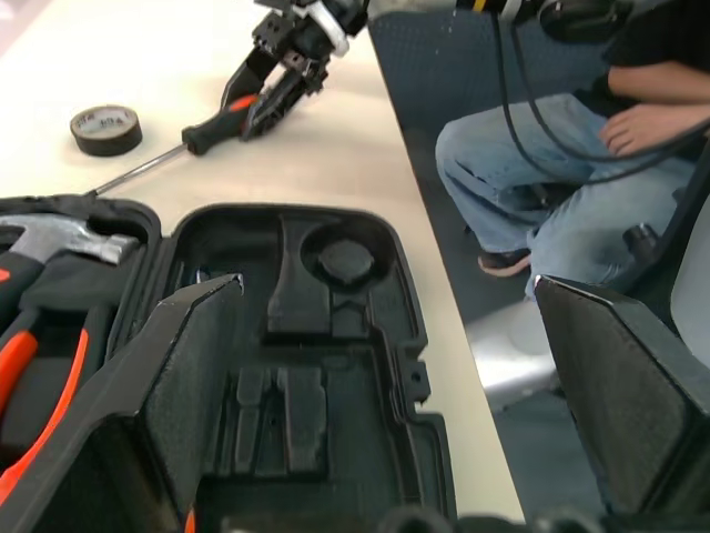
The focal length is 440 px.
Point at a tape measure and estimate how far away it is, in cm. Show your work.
Location: (104, 130)
Edges: (76, 138), (139, 122)
Span in the image = √((139 - 76)² + (138 - 122)²) = 65 px
Physical span ≈ 4.8 cm
Distance from the camera = focal length · physical span / span in the image = 440 · 4.8 / 65 = 32.5 cm
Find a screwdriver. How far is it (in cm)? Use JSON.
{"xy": [203, 136], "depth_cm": 35.6}
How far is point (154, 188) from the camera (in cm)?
32.3
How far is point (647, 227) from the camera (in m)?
0.642
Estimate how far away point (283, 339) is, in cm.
23.6
